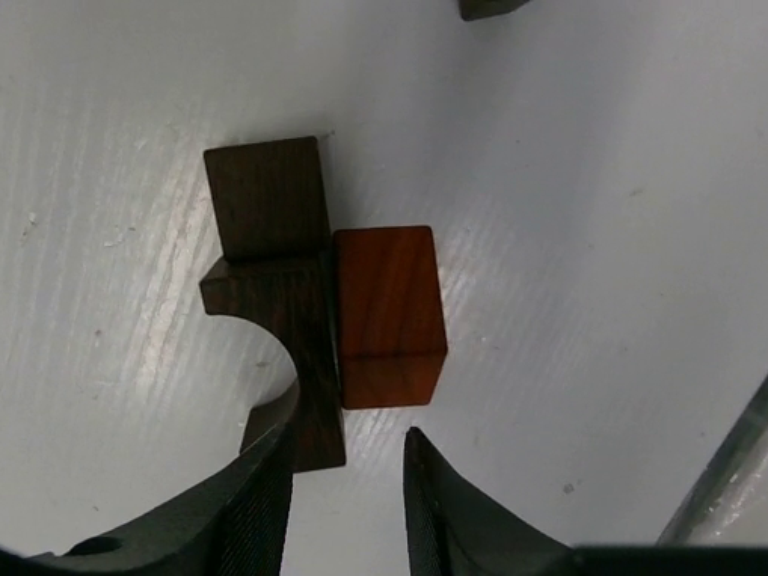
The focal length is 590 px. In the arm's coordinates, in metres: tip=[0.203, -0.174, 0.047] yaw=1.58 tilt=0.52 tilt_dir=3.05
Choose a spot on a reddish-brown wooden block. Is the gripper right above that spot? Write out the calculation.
Reddish-brown wooden block: pixel (393, 346)
Where the gripper would land: (345, 408)
Error right in the image ~ 0.013 m
Error up in the image ~ 0.018 m
Image right, in the arm's axes = (cos(yaw), sin(yaw)) = (cos(1.58), sin(1.58)) = (-0.009, 1.000)
Image up, in the arm's axes = (-sin(yaw), cos(yaw)) = (-1.000, -0.009)
Move = error right * image right + error up * image up = 0.013 * (-0.009, 1.000) + 0.018 * (-1.000, -0.009) = (-0.018, 0.013) m
New position = tip + move = (0.203, -0.174) + (-0.018, 0.013) = (0.185, -0.161) m
Distance to move = sqrt((-0.018)**2 + 0.013**2) = 0.022 m
Lined up (within 0.02 m)? 0.022 >= 0.02, so no
